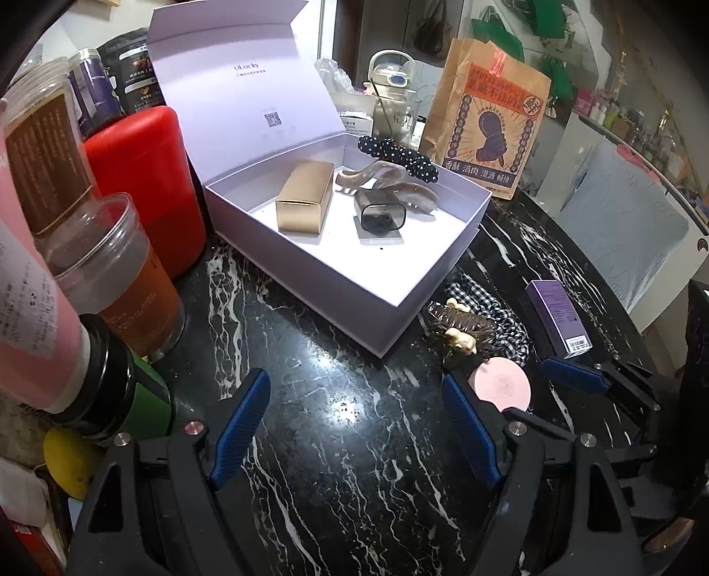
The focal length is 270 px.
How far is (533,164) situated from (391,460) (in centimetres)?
240.6

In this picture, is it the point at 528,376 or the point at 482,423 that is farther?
the point at 528,376

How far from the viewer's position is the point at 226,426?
0.243ft

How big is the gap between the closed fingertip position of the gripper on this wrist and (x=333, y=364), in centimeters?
6.1

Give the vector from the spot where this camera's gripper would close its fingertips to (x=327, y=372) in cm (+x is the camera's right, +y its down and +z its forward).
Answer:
(-1.8, 1.6, 5.5)

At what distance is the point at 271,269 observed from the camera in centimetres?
22.2

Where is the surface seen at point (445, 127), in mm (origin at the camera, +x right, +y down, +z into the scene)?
(126, -237, 304)

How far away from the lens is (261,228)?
7.65 inches

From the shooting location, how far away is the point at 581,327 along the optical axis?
209 millimetres

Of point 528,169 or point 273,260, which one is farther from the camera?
point 528,169

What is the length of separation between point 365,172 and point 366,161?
0.223 ft

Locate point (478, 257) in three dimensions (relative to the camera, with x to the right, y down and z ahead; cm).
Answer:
(14.0, -4.7, 27.8)

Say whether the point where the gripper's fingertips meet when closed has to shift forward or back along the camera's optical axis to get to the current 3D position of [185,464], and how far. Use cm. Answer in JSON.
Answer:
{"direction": "back", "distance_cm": 7.6}

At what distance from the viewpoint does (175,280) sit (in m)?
0.221

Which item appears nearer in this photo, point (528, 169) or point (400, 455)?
point (400, 455)

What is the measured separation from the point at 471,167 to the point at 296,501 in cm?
43.3

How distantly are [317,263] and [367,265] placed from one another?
0.083 m

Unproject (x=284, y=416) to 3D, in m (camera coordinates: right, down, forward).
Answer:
(-0.045, 0.076, 0.162)

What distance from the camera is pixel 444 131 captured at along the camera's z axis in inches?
12.18

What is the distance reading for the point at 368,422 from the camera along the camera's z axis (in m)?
0.165

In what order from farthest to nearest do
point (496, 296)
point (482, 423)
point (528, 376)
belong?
1. point (496, 296)
2. point (528, 376)
3. point (482, 423)

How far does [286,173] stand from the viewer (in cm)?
29.9

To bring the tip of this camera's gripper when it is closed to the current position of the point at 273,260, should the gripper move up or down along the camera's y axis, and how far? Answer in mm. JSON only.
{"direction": "up", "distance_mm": 66}

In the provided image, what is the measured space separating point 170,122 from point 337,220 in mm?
198

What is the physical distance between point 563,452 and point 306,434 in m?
0.144

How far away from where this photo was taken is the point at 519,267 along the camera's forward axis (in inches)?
10.93

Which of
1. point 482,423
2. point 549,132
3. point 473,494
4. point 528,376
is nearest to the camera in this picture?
point 482,423
